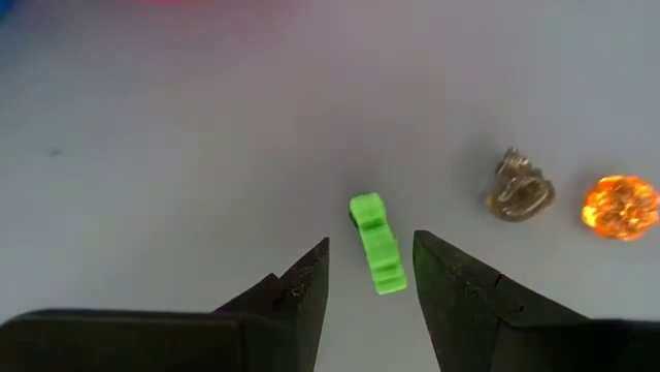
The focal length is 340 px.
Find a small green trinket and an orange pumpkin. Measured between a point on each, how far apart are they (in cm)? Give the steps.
Small green trinket: at (376, 245), depth ≈ 11.4 cm
Orange pumpkin: at (619, 205), depth ≈ 12.3 cm
Gap in the image plane ≈ 9.3 cm
Depth gap = 12.3 - 11.4 = 0.9 cm
Total distance = √(gap in the image plane² + depth gap²) = √(9.3² + 0.9²) = 9.3 cm
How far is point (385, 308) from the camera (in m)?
0.135
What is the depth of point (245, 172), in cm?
12.4
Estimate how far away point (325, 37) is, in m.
0.116
